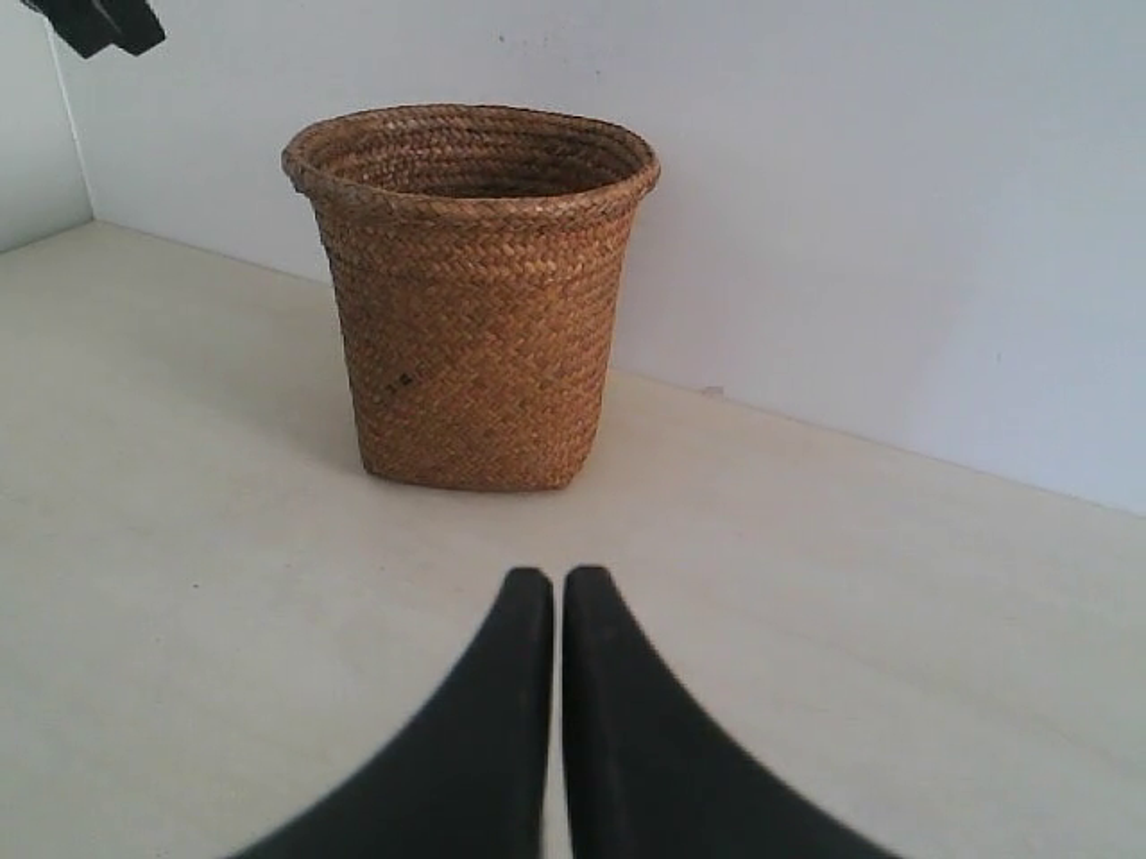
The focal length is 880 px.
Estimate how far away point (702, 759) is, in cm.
7.2
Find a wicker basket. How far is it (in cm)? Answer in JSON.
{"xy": [475, 224], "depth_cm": 52.4}
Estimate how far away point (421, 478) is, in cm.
65.7
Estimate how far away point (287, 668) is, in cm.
51.8
